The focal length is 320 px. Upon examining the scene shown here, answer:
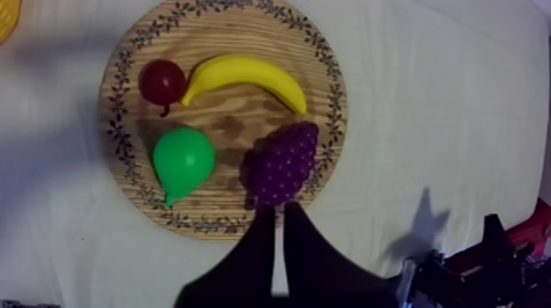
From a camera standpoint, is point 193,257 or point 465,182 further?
point 465,182

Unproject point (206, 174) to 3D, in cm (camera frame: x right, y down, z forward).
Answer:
(-7.9, 2.1, 36.3)

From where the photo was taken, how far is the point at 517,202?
2.325 ft

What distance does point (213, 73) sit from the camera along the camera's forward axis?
36.2cm

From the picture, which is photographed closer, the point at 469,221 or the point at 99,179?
the point at 99,179

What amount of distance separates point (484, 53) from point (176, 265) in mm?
763

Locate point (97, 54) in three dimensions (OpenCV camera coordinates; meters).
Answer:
(-0.221, -0.126, 0.334)

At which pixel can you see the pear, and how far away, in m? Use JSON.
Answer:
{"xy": [184, 160], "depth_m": 0.347}

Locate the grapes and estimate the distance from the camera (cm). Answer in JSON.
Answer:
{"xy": [284, 163], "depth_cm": 40.1}

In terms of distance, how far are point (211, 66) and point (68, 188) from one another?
239mm

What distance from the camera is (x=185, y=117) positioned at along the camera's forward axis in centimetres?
39.0

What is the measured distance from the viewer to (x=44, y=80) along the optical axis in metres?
0.310

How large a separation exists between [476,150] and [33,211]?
0.815 meters

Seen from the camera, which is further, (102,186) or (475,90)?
(475,90)

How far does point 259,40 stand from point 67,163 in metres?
0.297

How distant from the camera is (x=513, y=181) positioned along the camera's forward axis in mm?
688

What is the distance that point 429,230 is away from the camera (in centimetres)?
55.9

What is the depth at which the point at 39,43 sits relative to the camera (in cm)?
30.0

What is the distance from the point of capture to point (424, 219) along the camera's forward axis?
54.9 centimetres
